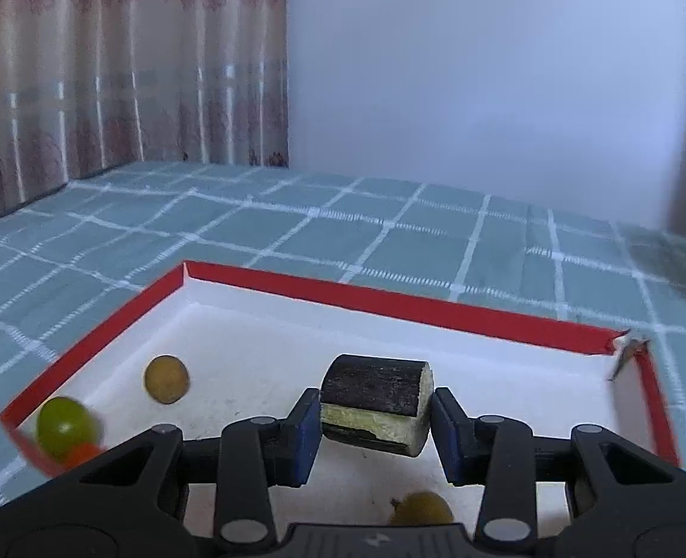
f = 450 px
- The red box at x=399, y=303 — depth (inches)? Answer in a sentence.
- The camera sees the red box at x=399, y=303 at a depth of 10.9 in.
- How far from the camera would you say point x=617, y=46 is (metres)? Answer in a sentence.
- Measured from the camera, point x=617, y=46 is 0.719 m away.
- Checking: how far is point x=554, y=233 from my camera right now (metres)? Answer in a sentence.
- In this image, the depth of point x=554, y=233 is roughly 0.473 m.
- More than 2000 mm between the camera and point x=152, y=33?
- Nope.
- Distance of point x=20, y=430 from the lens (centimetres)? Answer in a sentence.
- From the lens, point x=20, y=430 is about 17.9 cm away.
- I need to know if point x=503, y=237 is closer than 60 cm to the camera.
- Yep.
